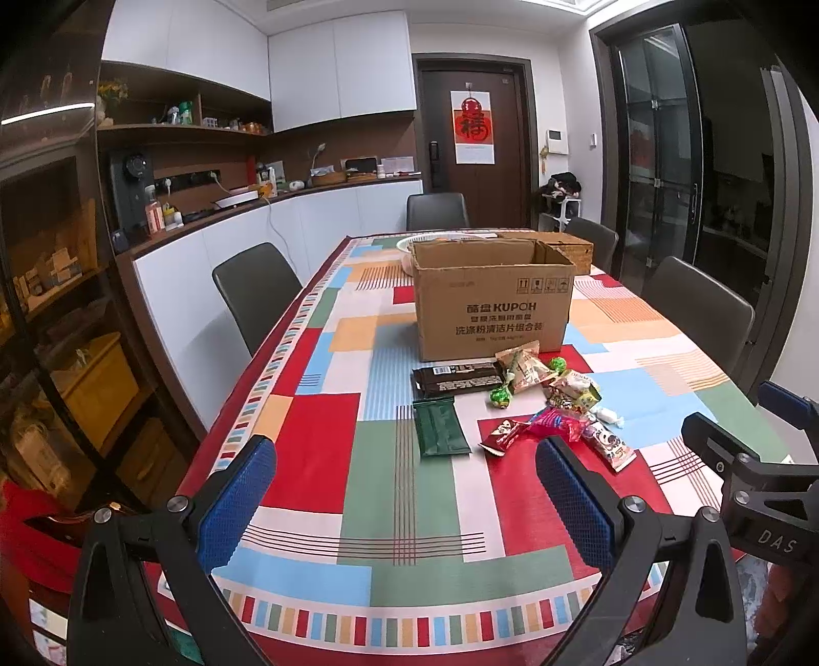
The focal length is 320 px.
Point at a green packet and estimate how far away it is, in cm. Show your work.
Location: (439, 431)
Opposite edges: (416, 431), (459, 423)
Apparent span = sqrt((459 - 416)^2 + (431 - 423)^2) = 44 px
True span ≈ 5.0 cm
Depth = focal length * true span / apparent span = 320 * 5.0 / 44 = 36.4 cm
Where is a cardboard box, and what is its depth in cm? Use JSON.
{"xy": [496, 294], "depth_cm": 40.6}
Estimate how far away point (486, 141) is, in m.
2.123
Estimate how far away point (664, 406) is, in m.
0.326
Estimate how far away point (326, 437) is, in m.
0.356
